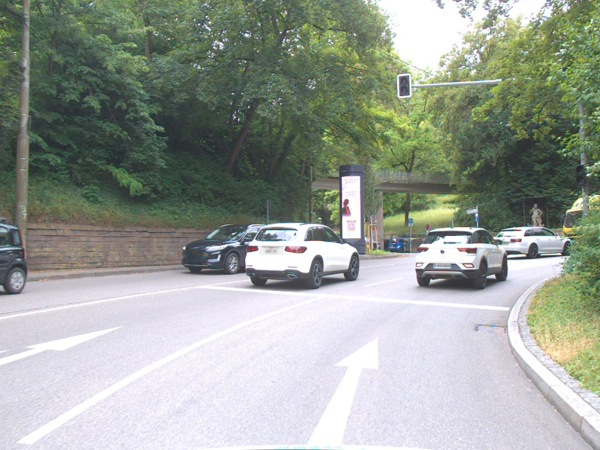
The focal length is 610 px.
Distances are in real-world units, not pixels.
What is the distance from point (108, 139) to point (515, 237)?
18663mm

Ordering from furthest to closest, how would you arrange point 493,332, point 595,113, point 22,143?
point 22,143 → point 493,332 → point 595,113

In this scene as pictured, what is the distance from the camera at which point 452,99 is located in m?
63.9

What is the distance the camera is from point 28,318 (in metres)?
9.58

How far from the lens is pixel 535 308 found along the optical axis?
10.9 metres

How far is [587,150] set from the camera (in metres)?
8.48

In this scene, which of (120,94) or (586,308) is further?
(120,94)

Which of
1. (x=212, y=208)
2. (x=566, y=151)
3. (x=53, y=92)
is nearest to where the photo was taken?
(x=566, y=151)

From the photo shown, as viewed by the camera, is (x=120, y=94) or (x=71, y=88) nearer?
(x=71, y=88)

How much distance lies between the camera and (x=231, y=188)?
101 ft

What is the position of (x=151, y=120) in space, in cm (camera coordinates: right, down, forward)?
(-647, -435, 2622)

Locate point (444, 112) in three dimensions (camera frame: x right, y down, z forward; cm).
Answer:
(1540, -1142, 6480)

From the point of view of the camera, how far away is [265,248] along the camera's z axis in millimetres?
15073

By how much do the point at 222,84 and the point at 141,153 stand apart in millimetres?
4419

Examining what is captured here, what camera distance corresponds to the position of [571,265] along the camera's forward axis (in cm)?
809

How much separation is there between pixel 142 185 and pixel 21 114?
5182 mm

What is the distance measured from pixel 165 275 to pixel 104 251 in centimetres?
470

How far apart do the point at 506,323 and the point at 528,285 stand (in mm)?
6649

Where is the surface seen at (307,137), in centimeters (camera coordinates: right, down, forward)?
(40, -432, 3135)

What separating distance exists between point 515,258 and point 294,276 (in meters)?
16.7

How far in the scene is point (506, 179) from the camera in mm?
60809

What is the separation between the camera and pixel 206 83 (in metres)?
24.3

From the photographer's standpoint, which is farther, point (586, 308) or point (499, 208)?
point (499, 208)
